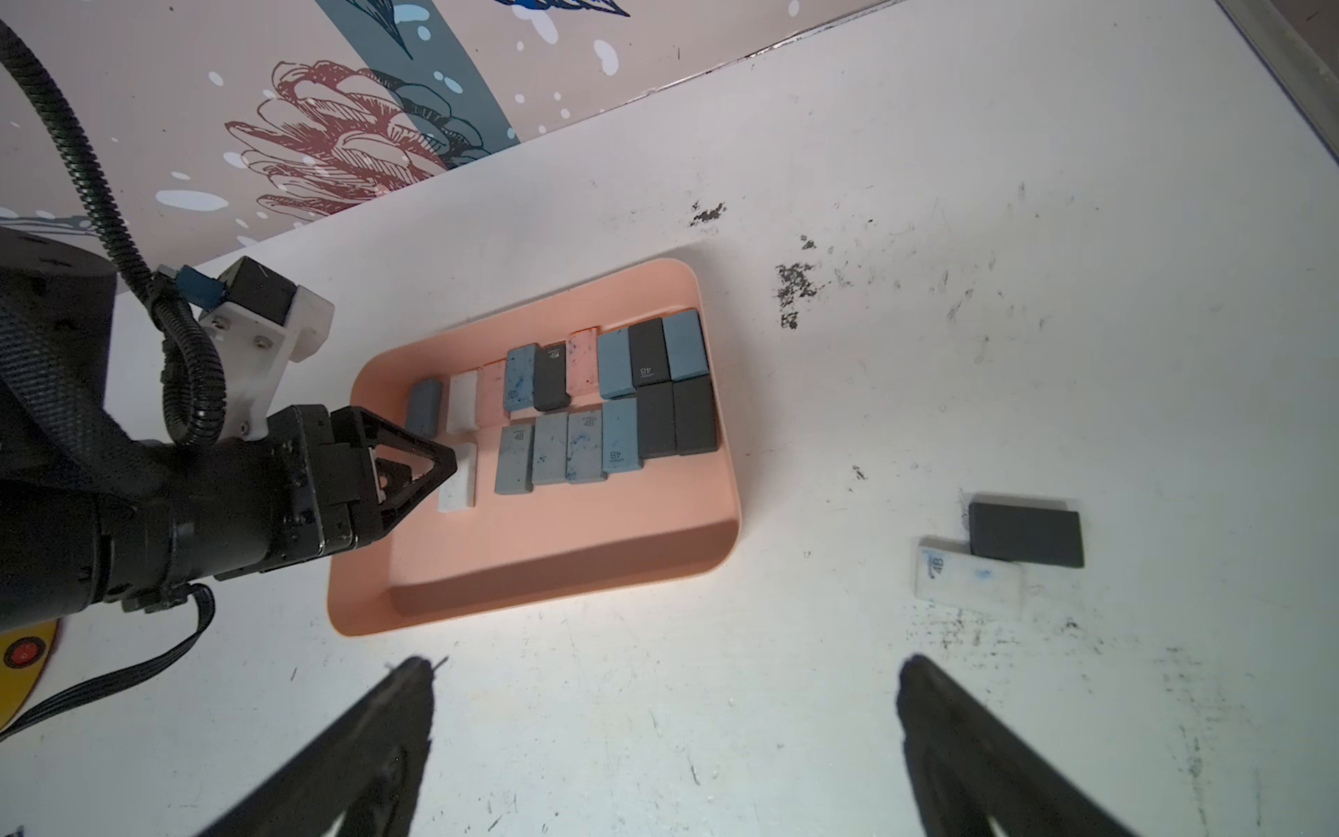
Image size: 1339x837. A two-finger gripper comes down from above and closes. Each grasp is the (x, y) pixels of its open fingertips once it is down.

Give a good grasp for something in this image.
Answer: [[990, 484], [995, 644]]

